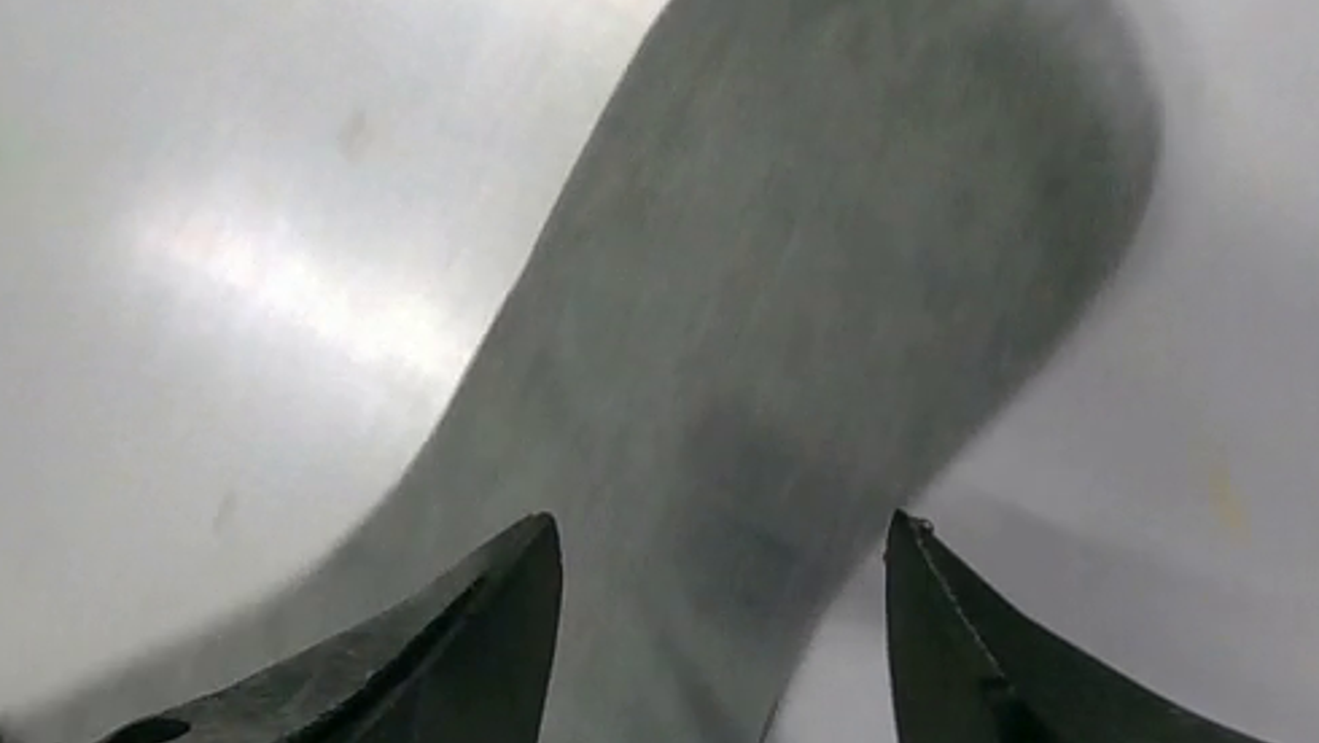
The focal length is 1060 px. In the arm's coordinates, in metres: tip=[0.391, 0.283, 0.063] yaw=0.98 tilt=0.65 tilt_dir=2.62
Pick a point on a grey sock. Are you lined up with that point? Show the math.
Grey sock: at (857, 184)
Going straight down, the gripper lands at: (743, 459)
Gap right in the picture ≈ 0.020 m
Gap up in the picture ≈ 0.049 m
Picture right, in the arm's axes = (cos(yaw), sin(yaw)) = (cos(0.98), sin(0.98)) = (0.557, 0.830)
Picture up, in the arm's axes = (-sin(yaw), cos(yaw)) = (-0.830, 0.557)
Move = gap right · picture right + gap up · picture up = 0.020 · (0.557, 0.830) + 0.049 · (-0.830, 0.557) = (-0.030, 0.044) m
Goal = tip + move = (0.391, 0.283) + (-0.030, 0.044) = (0.361, 0.327) m
Distance to move = √((-0.030)² + 0.044²) = 0.053 m
Lined up (within 0.02 m)? 0.053 ≥ 0.02, so no
